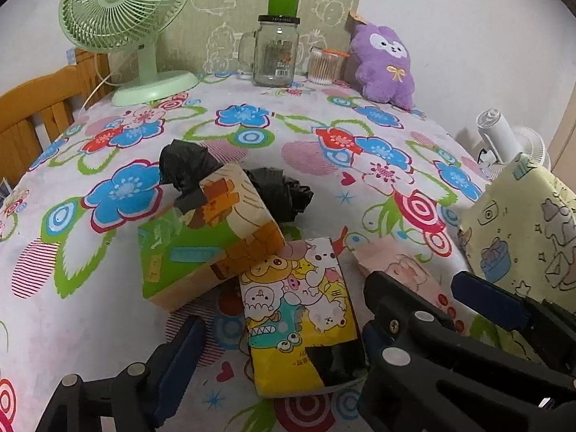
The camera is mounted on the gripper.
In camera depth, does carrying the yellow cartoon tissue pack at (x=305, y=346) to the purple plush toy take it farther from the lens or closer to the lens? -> farther
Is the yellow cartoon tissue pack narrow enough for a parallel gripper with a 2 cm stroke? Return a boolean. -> False
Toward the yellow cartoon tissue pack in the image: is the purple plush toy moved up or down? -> down
